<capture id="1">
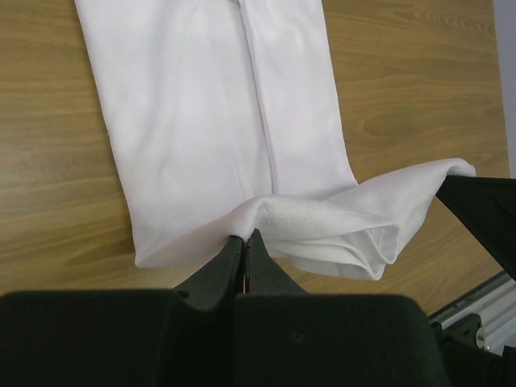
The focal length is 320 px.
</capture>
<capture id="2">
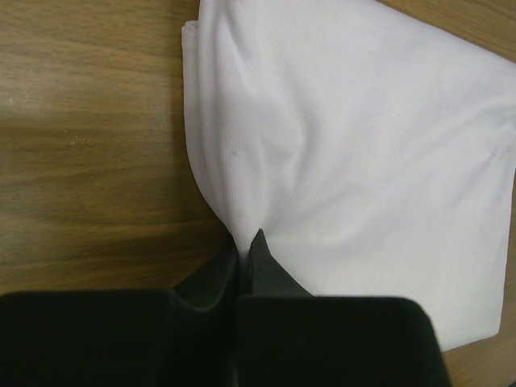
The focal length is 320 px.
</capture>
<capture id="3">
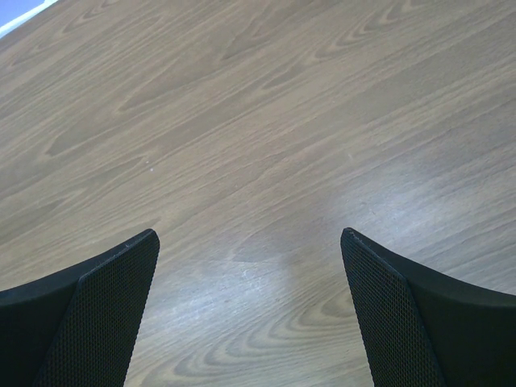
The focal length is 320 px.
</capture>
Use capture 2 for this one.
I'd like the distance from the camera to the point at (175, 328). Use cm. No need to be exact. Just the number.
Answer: 4
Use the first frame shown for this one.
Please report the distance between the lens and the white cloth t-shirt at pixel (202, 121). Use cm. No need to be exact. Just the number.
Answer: 26
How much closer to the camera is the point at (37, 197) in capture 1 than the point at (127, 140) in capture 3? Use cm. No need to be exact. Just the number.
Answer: 14
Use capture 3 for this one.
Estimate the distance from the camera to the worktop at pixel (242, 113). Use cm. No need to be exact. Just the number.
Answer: 31
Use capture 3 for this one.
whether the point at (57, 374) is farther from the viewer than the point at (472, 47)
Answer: no
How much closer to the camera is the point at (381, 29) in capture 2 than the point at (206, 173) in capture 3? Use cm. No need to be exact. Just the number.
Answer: 15
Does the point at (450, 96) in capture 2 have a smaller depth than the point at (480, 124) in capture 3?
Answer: yes
